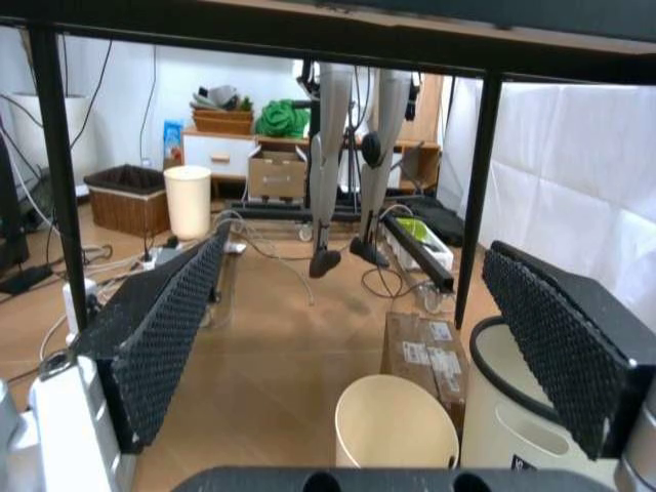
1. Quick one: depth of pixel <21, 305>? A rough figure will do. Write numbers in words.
One hundred twenty-seven centimetres.
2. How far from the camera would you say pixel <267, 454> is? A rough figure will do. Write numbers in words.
Eighty-seven centimetres.
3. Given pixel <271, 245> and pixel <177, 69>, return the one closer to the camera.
Pixel <271, 245>.
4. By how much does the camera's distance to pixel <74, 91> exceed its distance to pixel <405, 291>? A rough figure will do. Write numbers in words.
Sixty-three centimetres.
